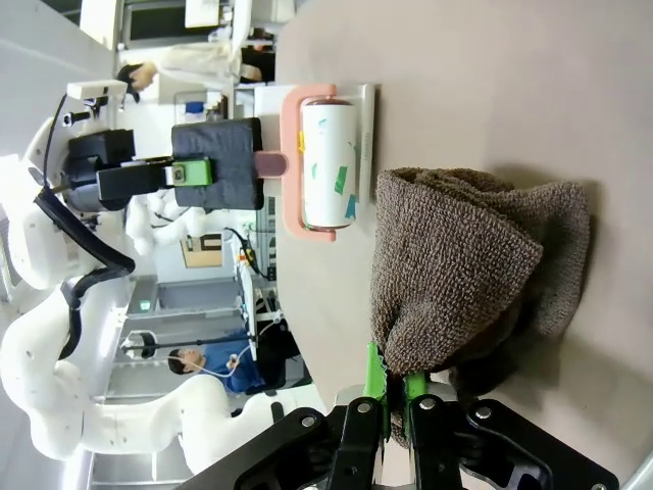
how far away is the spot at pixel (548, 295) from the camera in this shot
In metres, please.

Close to 0.14 metres.

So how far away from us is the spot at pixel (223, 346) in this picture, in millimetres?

Looks like 2577 millimetres.

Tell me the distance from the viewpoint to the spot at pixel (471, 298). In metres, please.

Close to 0.12 metres.

